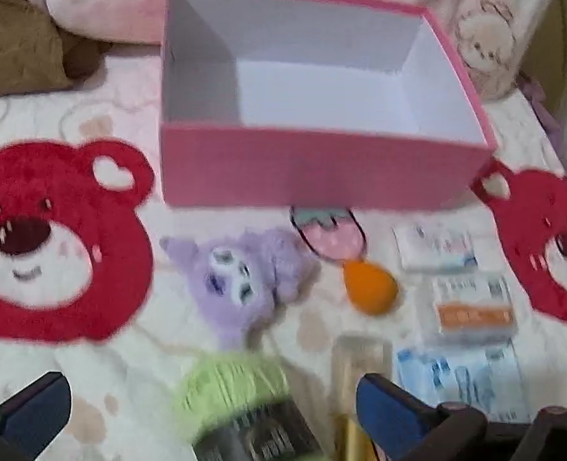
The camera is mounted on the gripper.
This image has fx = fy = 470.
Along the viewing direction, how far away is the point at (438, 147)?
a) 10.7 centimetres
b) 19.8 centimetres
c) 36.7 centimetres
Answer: c) 36.7 centimetres
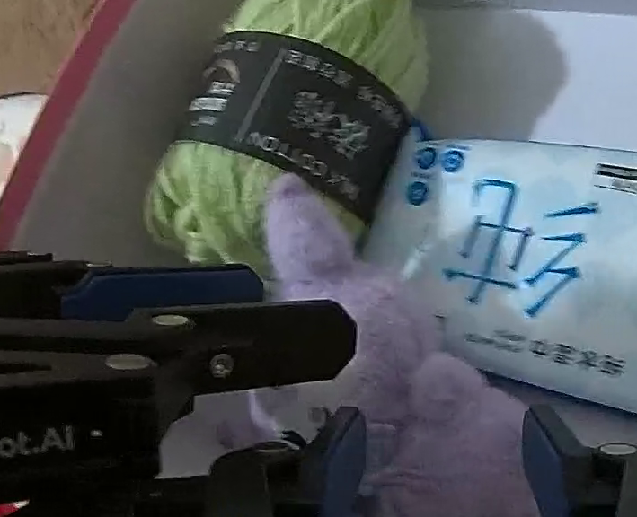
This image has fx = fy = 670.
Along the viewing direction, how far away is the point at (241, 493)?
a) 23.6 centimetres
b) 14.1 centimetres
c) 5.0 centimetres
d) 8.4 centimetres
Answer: d) 8.4 centimetres
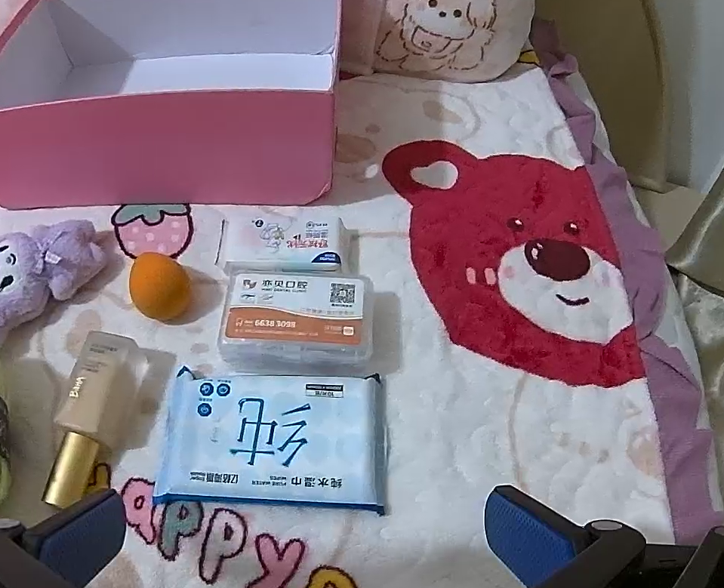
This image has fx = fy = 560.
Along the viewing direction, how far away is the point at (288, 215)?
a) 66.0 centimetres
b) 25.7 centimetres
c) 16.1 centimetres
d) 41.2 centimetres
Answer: d) 41.2 centimetres
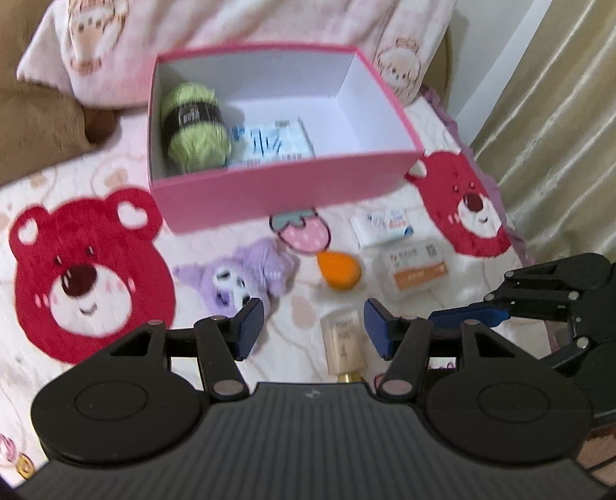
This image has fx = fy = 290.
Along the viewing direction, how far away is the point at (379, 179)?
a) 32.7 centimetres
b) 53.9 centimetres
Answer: a) 32.7 centimetres
